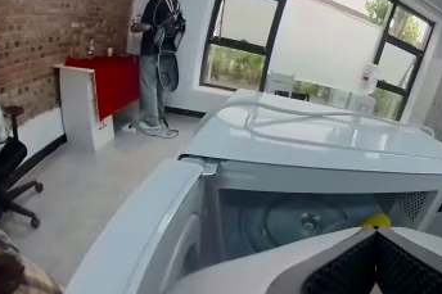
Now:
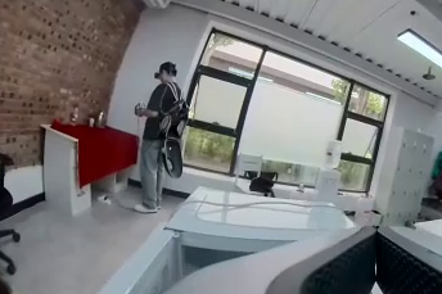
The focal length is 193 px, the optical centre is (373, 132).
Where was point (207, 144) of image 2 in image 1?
[234, 63]
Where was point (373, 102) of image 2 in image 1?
[415, 28]
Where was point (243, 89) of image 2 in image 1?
[274, 3]
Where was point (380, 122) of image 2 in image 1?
[421, 51]
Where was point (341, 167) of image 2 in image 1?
[374, 94]
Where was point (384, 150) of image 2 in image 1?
[421, 82]
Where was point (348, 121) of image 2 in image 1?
[387, 45]
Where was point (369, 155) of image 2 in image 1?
[403, 86]
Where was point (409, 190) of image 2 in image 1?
[440, 128]
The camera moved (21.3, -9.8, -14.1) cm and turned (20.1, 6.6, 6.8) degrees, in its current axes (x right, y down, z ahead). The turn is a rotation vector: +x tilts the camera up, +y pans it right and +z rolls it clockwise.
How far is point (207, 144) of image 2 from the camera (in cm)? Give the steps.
In image 1: (234, 63)
Lens distortion: too large to triangulate
Depth ≈ 254.0 cm
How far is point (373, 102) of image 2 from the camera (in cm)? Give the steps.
In image 1: (415, 28)
Lens distortion: too large to triangulate
Depth ≈ 410.7 cm
